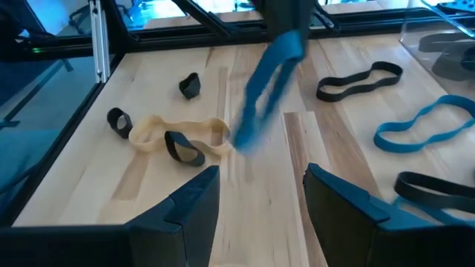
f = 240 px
Operator: Distance, please: fingertips to the black strip at [9, 216].
1) 320 millimetres 2) 145 millimetres 3) 702 millimetres
Robot: 1)
